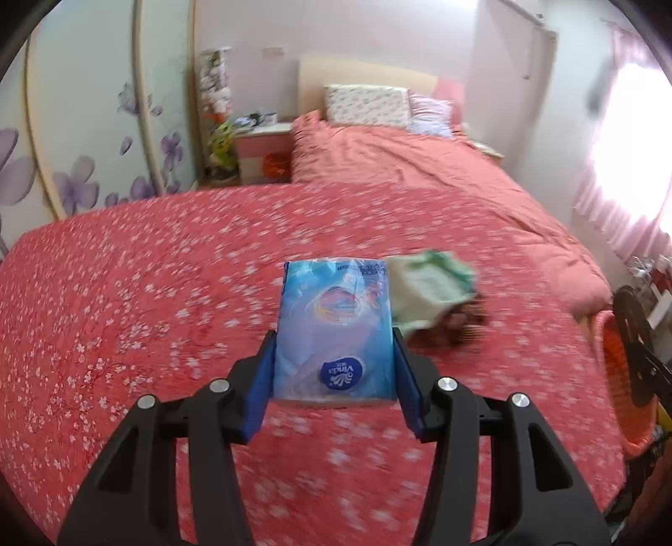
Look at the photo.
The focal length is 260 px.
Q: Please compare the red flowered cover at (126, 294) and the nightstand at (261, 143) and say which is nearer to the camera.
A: That's the red flowered cover.
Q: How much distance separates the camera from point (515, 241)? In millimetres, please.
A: Point (515, 241) sits about 349 millimetres away.
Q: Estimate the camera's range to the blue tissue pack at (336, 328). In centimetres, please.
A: Maybe 10.0 centimetres.
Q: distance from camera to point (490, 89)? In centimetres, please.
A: It's about 173.0 centimetres away.
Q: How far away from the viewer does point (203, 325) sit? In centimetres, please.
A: Close to 20.5 centimetres.
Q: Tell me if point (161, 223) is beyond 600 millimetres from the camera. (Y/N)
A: N
